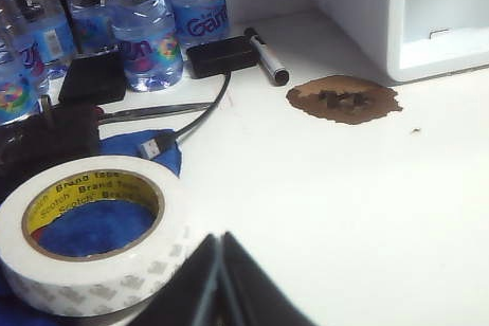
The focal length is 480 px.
### Depth reading at the tape roll? Tell me briefly.
Relative to the camera, the tape roll sits at a depth of 10.0 in.

### Not the length, the width: how wide is the tape roll? Tell me briefly.
The true width of the tape roll is 4.3 in.

